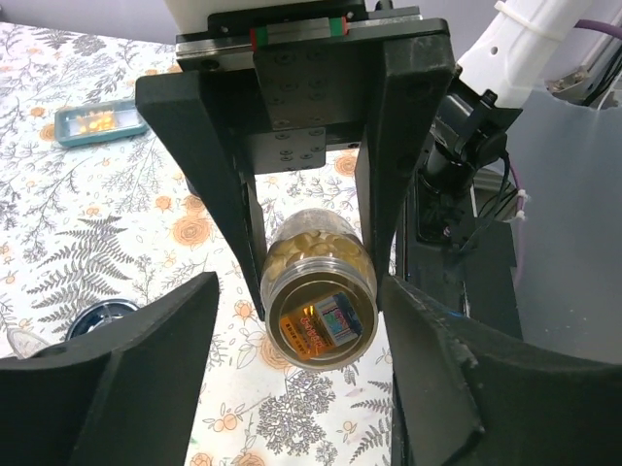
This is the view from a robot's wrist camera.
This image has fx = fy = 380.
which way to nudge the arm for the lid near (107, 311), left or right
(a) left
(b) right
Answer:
a
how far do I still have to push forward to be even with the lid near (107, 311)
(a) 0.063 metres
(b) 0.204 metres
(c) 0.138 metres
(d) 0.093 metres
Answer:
d
